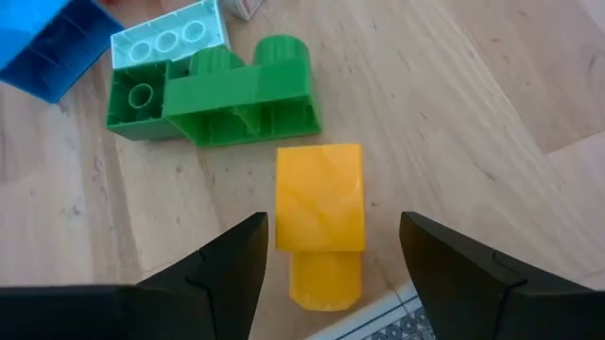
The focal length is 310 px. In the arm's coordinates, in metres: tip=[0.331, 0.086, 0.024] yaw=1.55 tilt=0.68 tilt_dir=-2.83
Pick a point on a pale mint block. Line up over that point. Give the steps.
Pale mint block: pixel (170, 40)
Going straight down, the gripper lands at: (333, 223)
Gap right in the picture ≈ -0.086 m
Gap up in the picture ≈ 0.100 m
Picture right, in the arm's axes = (cos(yaw), sin(yaw)) = (cos(1.55), sin(1.55)) = (0.021, 1.000)
Picture up, in the arm's axes = (-sin(yaw), cos(yaw)) = (-1.000, 0.021)
Move = gap right · picture right + gap up · picture up = -0.086 · (0.021, 1.000) + 0.100 · (-1.000, 0.021) = (-0.102, -0.084) m
New position = tip + move = (0.331, 0.086) + (-0.102, -0.084) = (0.229, 0.002) m
Distance to move = √((-0.102)² + (-0.084)²) = 0.132 m
Lined up before moving (within 0.02 m)? 0.132 ≥ 0.02, so no
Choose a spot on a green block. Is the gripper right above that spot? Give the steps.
Green block: pixel (222, 102)
Going straight down, the gripper lands at: (333, 223)
Gap right in the picture ≈ -0.042 m
Gap up in the picture ≈ 0.048 m
Picture right, in the arm's axes = (cos(yaw), sin(yaw)) = (cos(1.55), sin(1.55)) = (0.021, 1.000)
Picture up, in the arm's axes = (-sin(yaw), cos(yaw)) = (-1.000, 0.021)
Move = gap right · picture right + gap up · picture up = -0.042 · (0.021, 1.000) + 0.048 · (-1.000, 0.021) = (-0.049, -0.041) m
New position = tip + move = (0.331, 0.086) + (-0.049, -0.041) = (0.282, 0.045) m
Distance to move = √((-0.049)² + (-0.041)²) = 0.064 m
Lined up (within 0.02 m)? 0.064 ≥ 0.02, so no
